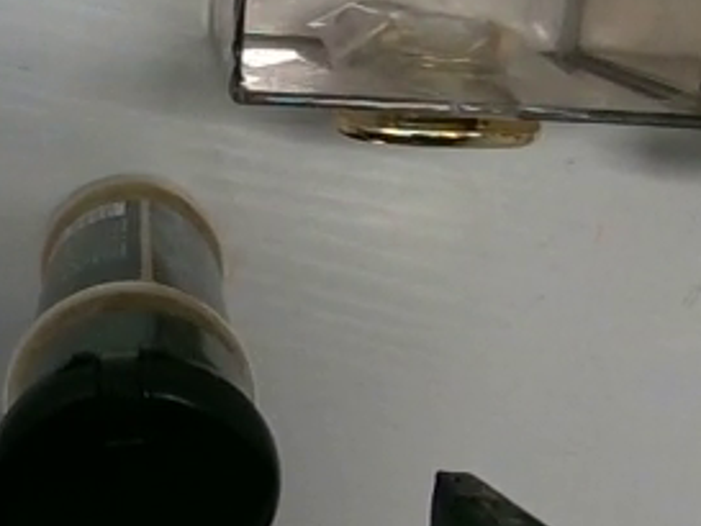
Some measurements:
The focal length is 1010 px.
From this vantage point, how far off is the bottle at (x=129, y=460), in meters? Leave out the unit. 0.127
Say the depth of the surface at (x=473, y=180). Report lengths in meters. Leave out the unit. 0.239
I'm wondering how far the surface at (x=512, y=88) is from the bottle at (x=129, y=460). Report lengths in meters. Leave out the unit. 0.090
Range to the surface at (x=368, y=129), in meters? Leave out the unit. 0.185
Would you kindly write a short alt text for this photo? A lidded container and a clear plastic box with a gold-coloured piece by its edge sit on a pale surface.
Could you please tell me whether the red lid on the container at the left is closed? The lid is black, not red.
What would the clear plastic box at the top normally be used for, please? A box like that is normally used for storing or organising small items.
